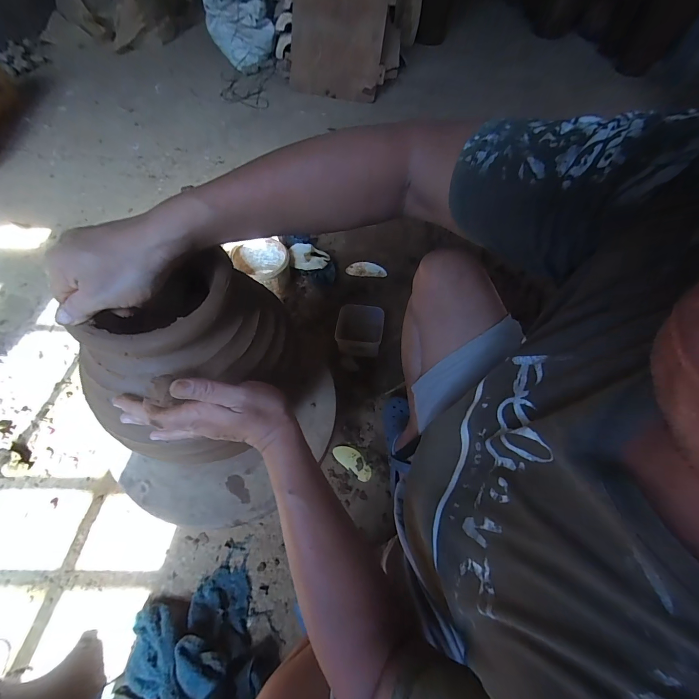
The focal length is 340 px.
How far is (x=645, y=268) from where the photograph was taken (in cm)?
20.5

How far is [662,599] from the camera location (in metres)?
0.146

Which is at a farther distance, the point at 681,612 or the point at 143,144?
the point at 143,144

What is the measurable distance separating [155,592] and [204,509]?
0.325 meters

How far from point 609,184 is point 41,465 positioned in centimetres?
114.6

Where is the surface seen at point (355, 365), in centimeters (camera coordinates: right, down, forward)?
(1.8, 4.8, 99.0)

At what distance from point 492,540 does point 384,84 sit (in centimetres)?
225.9

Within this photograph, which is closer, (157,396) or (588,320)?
(588,320)

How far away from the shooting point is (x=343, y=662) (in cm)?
27.3

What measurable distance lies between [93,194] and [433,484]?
1638mm

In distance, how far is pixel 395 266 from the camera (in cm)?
117.0

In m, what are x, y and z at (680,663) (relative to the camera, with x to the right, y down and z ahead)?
(0.133, 0.126, 0.136)

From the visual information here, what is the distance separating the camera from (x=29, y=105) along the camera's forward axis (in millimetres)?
1629

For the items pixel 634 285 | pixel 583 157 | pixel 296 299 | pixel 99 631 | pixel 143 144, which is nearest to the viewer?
pixel 634 285

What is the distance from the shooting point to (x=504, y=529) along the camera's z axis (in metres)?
0.225

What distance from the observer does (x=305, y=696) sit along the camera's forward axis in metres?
0.374

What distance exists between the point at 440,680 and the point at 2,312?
4.668 ft

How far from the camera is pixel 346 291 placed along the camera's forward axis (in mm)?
1149

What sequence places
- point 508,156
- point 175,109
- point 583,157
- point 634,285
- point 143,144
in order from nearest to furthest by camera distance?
point 634,285, point 583,157, point 508,156, point 143,144, point 175,109

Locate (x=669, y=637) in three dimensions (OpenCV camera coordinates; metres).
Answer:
(0.133, 0.120, 0.142)

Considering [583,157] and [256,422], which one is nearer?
[583,157]

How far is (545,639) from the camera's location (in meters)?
0.175

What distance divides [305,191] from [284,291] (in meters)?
0.754
